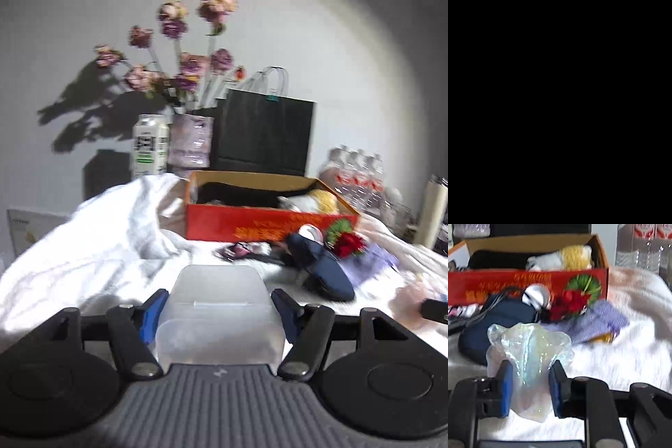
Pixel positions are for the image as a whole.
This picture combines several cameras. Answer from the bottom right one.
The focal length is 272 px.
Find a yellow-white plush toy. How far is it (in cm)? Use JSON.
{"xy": [567, 258], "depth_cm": 45.0}
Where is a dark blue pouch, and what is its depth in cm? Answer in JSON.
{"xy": [475, 340], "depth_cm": 27.0}
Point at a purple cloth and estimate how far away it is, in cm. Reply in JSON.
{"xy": [599, 324], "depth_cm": 30.6}
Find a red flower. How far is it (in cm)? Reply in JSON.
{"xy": [567, 305], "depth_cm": 34.3}
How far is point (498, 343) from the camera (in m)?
0.14
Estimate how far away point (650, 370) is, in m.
0.27
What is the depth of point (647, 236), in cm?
64.5
